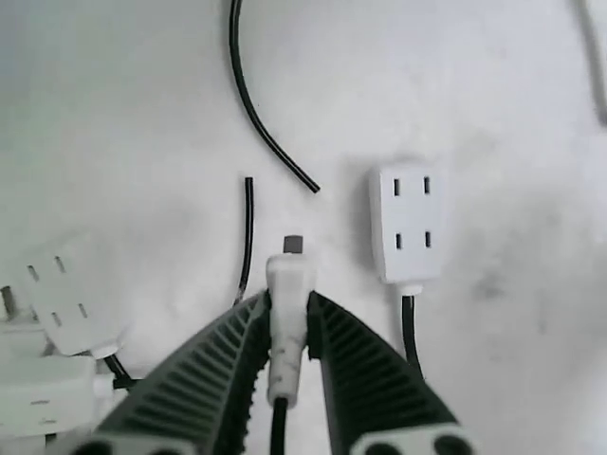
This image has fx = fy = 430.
Seen from the camera, of pixel (x=597, y=330) and pixel (x=239, y=379) the further one is pixel (x=597, y=330).
Pixel (x=182, y=24) lies at roughly 16.5 centimeters from the camera.
The distance from pixel (x=182, y=24) to pixel (x=239, y=379) is 13.5 centimeters.
A straight line from pixel (x=415, y=331) to pixel (x=597, y=330) would be 8.1 centimeters long.
From the viewpoint of this photo, pixel (x=499, y=426) is 20.8 centimeters away.
Seen from the camera, pixel (x=96, y=59) lies at a depth of 17.0 centimeters.
The distance from the camera to pixel (x=415, y=331) is 19.6 centimeters.
Relative to the camera, pixel (x=299, y=113) sits at a depth of 17.1 centimeters.
